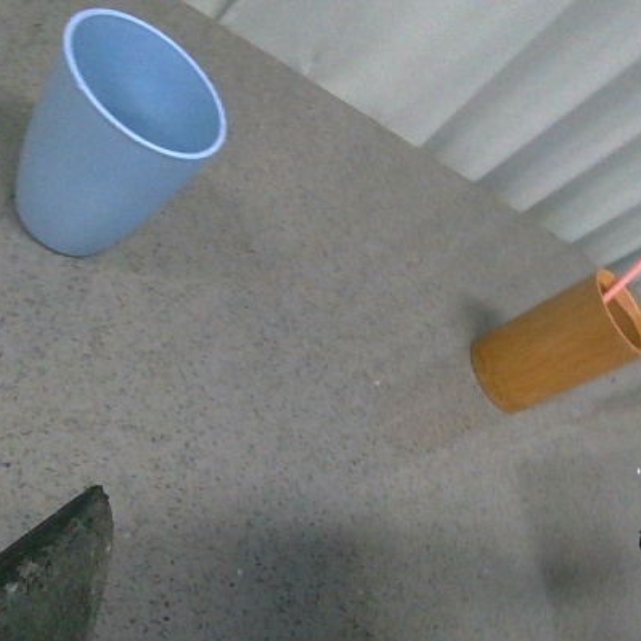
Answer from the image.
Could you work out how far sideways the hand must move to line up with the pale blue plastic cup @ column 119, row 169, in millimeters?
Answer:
That's 93 mm to the left.
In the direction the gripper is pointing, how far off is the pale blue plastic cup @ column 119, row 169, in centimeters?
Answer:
It's 21.2 cm.
